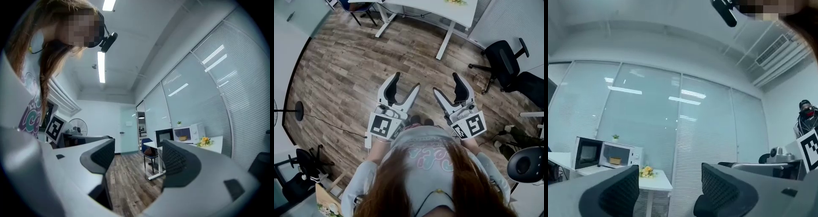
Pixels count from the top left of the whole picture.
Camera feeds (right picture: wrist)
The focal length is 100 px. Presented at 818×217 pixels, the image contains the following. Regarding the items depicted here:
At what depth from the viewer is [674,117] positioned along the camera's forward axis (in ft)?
4.57

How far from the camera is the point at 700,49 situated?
2.18 meters

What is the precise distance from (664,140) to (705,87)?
3.846 feet

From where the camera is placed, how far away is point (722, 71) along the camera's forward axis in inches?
82.45

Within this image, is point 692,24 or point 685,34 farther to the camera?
point 685,34

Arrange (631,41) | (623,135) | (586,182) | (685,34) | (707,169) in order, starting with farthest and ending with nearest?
(685,34) → (631,41) → (623,135) → (707,169) → (586,182)

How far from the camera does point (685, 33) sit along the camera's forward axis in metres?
2.04

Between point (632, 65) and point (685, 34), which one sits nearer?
point (632, 65)

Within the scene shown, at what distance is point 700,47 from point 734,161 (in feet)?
8.05

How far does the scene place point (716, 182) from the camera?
69 millimetres

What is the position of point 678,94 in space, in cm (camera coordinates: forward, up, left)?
(154.9, 22.2, 6.9)

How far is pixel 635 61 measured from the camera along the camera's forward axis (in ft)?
5.04

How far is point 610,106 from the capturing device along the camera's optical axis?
1.16 meters

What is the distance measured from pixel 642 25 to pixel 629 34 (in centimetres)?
35.5

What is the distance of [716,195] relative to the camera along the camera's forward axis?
64 mm

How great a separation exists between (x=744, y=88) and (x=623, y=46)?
2.73 meters

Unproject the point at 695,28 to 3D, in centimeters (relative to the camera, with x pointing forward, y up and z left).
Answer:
(178.9, 163.6, -30.1)
